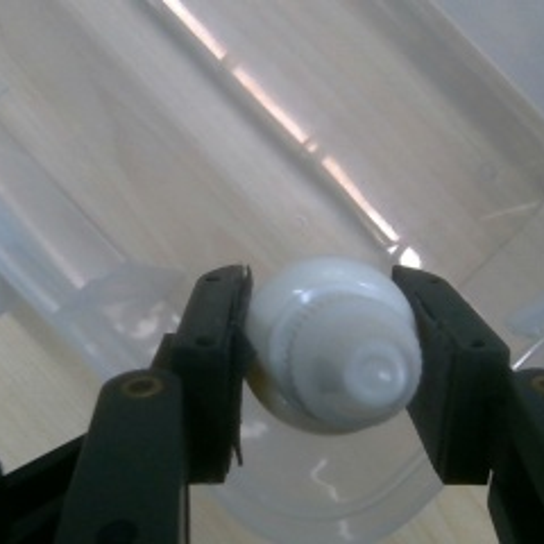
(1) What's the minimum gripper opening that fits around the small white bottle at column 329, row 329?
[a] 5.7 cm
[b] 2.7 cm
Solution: [b]
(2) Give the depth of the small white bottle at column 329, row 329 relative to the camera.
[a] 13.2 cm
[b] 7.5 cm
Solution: [b]
